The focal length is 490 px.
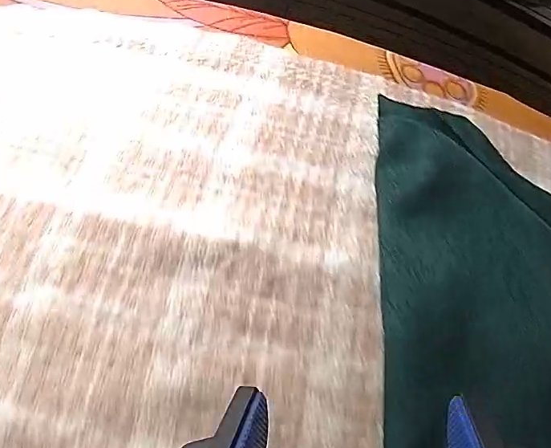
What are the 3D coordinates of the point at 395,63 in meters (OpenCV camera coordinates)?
(0.060, -0.086, 0.244)

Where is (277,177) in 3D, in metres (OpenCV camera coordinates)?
(0.001, -0.017, 0.185)

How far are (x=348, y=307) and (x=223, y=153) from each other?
0.247 feet

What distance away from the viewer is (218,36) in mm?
225

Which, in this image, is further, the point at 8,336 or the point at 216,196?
the point at 216,196

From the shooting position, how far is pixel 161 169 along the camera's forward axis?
0.178 m

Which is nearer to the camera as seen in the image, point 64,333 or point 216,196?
point 64,333

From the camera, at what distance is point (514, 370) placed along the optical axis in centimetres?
15.4

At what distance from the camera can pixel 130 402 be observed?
132mm

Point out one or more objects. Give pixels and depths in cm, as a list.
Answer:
- checked cover (34, 267): 14.9 cm

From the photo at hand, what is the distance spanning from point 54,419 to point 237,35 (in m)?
0.185

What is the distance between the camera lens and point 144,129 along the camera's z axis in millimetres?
187

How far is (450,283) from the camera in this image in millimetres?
167

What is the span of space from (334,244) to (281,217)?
21 millimetres

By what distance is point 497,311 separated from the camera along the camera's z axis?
0.166 m

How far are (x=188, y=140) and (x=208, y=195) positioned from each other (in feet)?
0.090

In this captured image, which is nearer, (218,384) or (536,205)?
(218,384)

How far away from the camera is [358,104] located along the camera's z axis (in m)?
0.216
